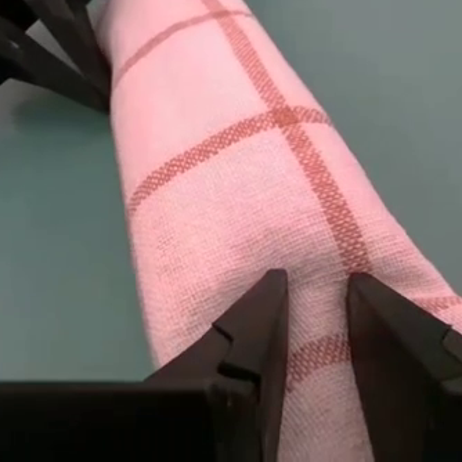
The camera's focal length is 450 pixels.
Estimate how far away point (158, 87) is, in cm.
14.1
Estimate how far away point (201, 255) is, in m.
0.110
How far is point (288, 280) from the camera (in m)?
0.103
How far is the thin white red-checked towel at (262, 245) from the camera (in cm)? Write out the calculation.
Physical span ≈ 7.0 cm
Edge pixels: (151, 341), (357, 164)
Span in the image = √((357 - 151)² + (341 - 164)²) = 272 px
Depth = focal length × physical span / span in the image = 450 × 7.0 / 272 = 11.6 cm
